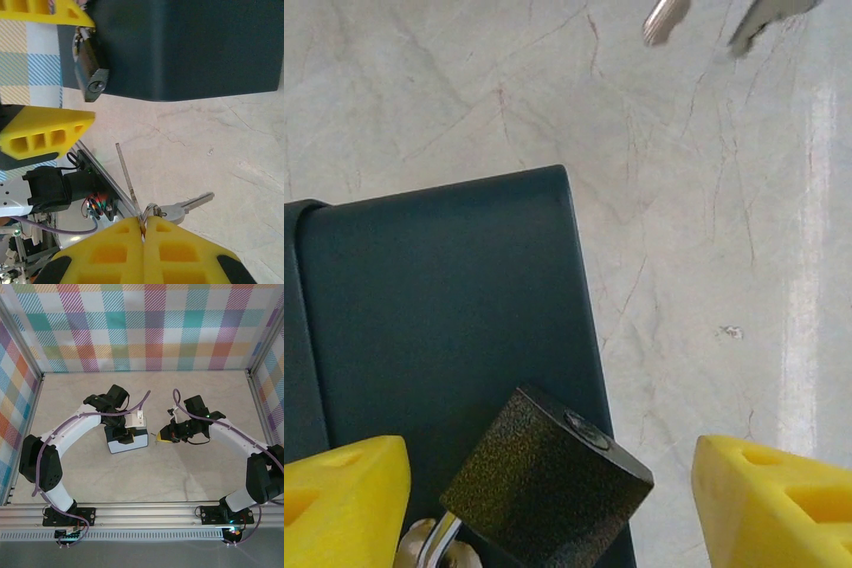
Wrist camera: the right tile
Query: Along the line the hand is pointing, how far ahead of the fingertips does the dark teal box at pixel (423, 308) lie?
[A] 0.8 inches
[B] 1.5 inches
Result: A
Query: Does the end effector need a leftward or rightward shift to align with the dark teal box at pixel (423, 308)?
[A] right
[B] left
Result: B
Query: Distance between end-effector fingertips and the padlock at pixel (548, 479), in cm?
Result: 0.9 centimeters
